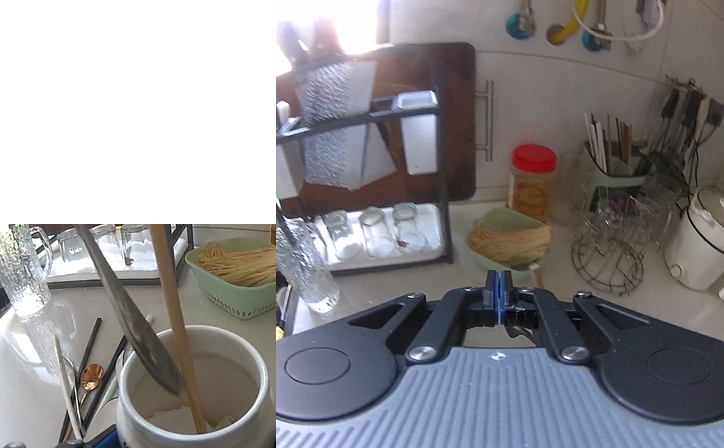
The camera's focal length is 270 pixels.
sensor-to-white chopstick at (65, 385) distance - 304 millimetres
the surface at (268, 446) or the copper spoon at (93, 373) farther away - the copper spoon at (93, 373)
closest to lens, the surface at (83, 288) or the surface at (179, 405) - the surface at (179, 405)
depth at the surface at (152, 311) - 380 millimetres
